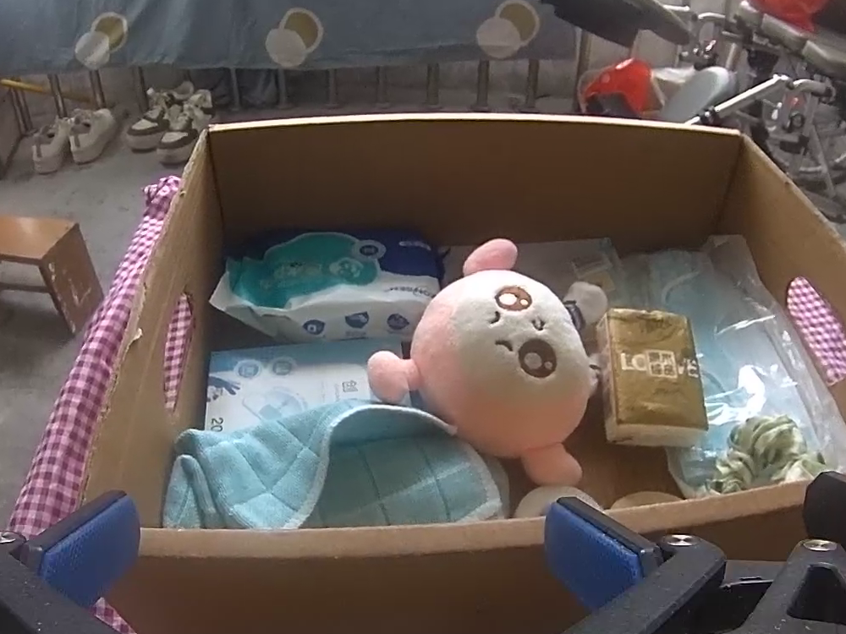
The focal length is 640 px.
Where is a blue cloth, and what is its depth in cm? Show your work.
Pixel: (347, 464)
Edge pixels: (171, 470), (483, 458)
Size in pixels = √((483 − 171)² + (470 − 458)²) = 312 px
True size ≈ 13.8 cm
Depth = focal length × true size ÷ size in pixels = 640 × 13.8 ÷ 312 = 28.3 cm
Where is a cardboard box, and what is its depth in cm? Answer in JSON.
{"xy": [356, 598], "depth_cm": 18.3}
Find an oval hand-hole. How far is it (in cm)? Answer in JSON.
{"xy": [816, 319], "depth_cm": 29.4}
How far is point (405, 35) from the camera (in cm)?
151.7
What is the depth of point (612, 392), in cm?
29.6
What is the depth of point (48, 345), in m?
1.075
